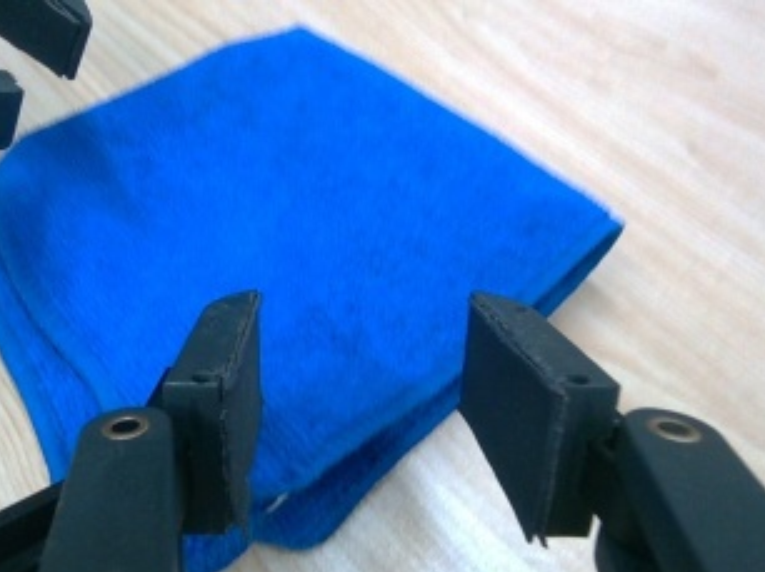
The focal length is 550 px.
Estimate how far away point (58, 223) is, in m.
0.166
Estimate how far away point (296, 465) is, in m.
0.108
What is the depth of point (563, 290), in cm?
15.5
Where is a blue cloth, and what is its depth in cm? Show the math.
Pixel: (276, 176)
Endpoints: (47, 461), (417, 92)
Span in the image = sqrt((417 - 47)^2 + (461 - 92)^2) = 523 px
True span: about 15.5 cm
Distance = focal length * true span / span in the image = 550 * 15.5 / 523 = 16.3 cm
